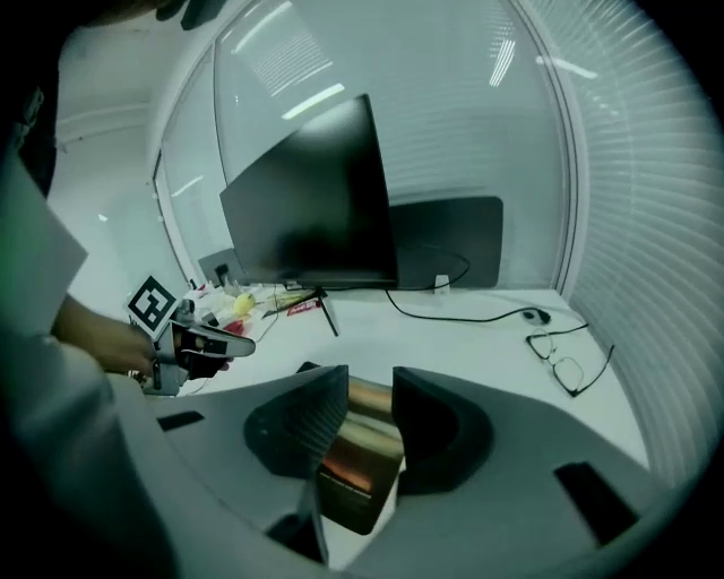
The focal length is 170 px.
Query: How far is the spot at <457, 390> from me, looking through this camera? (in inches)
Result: ~2.6 inches.
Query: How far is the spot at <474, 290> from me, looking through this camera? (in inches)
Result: ~16.8 inches.
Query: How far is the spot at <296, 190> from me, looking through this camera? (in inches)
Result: ~13.1 inches.
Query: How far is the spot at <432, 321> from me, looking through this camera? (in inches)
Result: ~14.6 inches.
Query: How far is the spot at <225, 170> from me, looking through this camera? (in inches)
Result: ~23.7 inches.
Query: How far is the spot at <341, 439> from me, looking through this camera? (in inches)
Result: ~7.4 inches.
